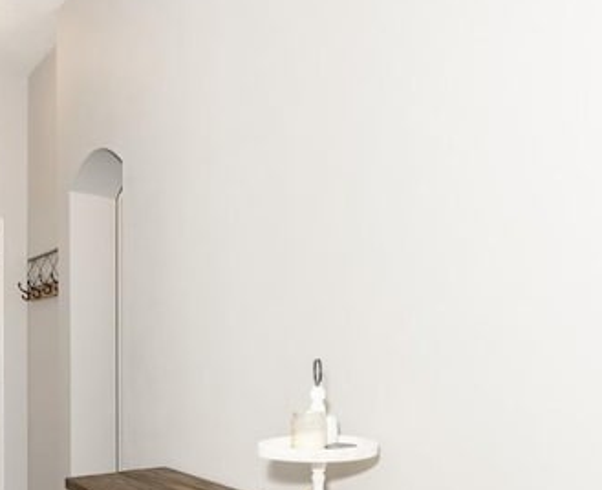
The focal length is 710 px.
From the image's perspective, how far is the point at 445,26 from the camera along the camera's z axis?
5.10ft

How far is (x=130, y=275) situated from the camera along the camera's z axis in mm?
2766

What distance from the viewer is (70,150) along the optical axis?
3324mm

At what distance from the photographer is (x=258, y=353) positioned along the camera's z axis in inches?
79.1

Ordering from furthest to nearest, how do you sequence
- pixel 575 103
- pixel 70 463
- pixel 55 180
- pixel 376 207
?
pixel 55 180 > pixel 70 463 > pixel 376 207 > pixel 575 103

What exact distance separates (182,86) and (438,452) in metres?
1.53

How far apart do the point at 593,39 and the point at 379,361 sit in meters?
0.74

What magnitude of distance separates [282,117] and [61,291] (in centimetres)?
187

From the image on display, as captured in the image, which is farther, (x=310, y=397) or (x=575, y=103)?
(x=310, y=397)

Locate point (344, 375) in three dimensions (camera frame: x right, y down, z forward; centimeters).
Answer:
(10, 32, 171)

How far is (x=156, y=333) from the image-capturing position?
8.42 feet

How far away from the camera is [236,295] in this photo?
211cm

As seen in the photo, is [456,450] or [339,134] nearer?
[456,450]

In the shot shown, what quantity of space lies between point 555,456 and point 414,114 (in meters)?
0.75

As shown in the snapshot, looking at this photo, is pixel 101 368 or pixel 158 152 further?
pixel 101 368

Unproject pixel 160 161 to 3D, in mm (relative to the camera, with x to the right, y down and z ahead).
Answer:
(-509, -297, 2565)

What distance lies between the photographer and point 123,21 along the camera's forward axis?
9.54 ft

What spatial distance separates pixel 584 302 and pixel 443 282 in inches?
11.8

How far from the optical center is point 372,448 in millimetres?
1513

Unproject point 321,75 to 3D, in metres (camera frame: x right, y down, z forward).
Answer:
(0.04, -0.41, 1.86)

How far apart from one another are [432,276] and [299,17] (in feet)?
2.72

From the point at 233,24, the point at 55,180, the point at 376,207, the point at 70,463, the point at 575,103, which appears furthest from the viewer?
the point at 55,180

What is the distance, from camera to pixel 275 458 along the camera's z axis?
1.47 metres
